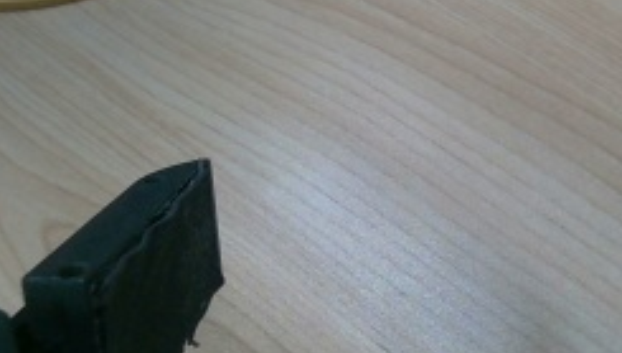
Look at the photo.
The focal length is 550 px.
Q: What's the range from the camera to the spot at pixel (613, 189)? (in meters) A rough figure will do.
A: 0.15 m
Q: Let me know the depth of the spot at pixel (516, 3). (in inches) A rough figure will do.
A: 7 in
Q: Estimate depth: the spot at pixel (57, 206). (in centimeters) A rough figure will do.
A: 17 cm
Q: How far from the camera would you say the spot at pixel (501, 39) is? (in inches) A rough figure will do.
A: 7 in
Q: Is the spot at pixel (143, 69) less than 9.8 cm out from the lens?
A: no
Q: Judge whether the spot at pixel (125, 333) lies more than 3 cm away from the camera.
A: yes
